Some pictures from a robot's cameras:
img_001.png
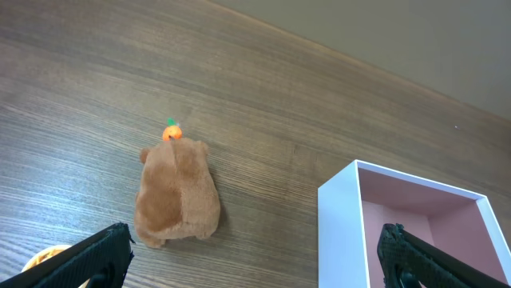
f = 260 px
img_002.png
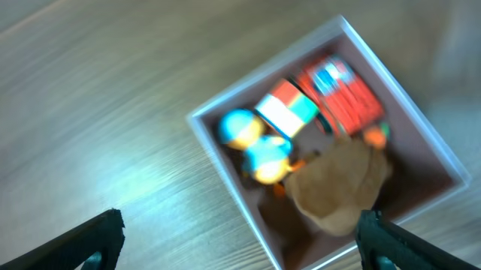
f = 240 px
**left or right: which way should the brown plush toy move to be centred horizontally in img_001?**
right

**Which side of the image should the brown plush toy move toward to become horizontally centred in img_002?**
left

